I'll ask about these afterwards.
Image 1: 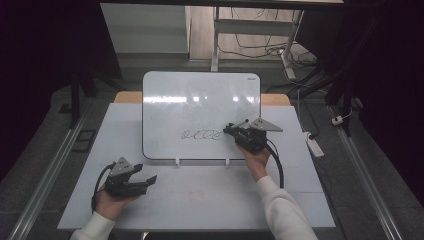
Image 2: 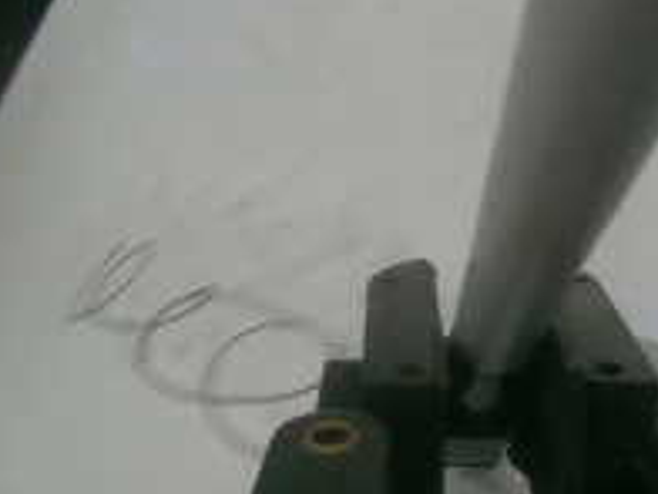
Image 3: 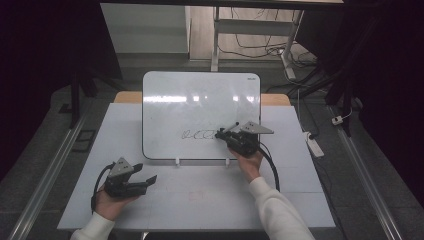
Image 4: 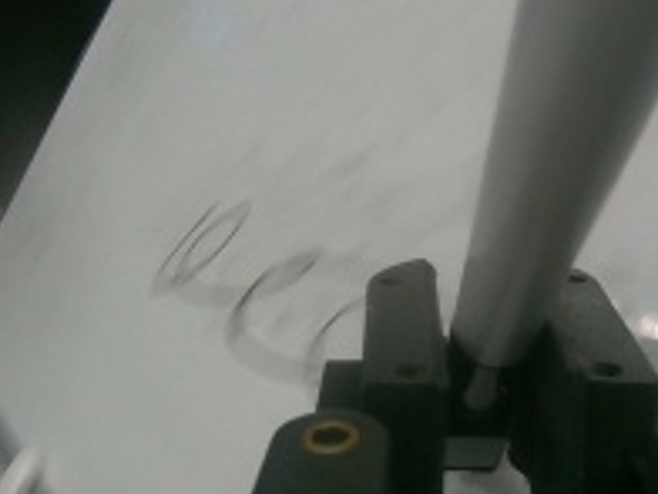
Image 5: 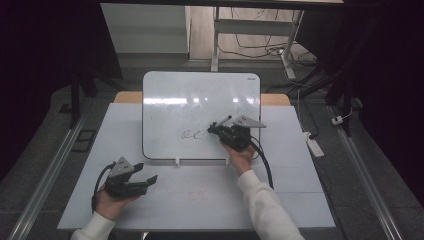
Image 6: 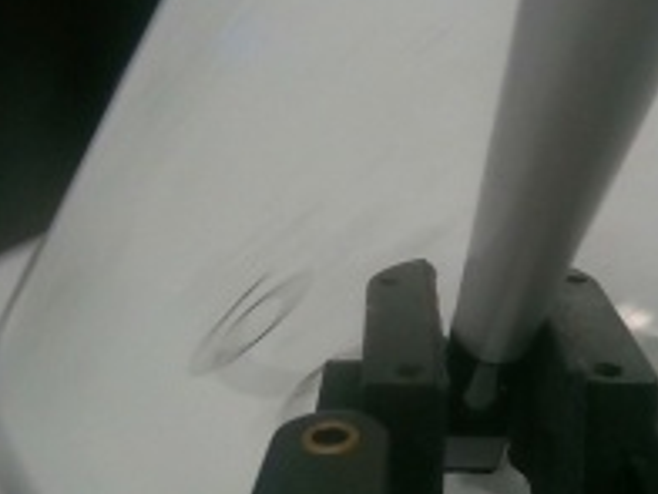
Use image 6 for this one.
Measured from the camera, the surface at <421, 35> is 6.7 inches away.
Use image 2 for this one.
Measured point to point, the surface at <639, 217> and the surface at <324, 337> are 2.7 inches apart.
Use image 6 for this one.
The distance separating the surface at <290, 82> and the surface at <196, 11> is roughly 3.1 inches.
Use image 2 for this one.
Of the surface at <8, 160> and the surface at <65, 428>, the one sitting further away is the surface at <8, 160>.
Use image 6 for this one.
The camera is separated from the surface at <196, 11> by 10.4 inches.
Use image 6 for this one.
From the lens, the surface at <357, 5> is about 7.6 inches away.
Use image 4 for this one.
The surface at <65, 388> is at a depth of 8.9 inches.
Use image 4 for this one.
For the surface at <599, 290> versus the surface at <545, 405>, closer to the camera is the surface at <545, 405>.
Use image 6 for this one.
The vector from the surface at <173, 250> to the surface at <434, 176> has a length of 3.8 inches.
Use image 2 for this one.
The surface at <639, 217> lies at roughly 4.6 inches from the camera.
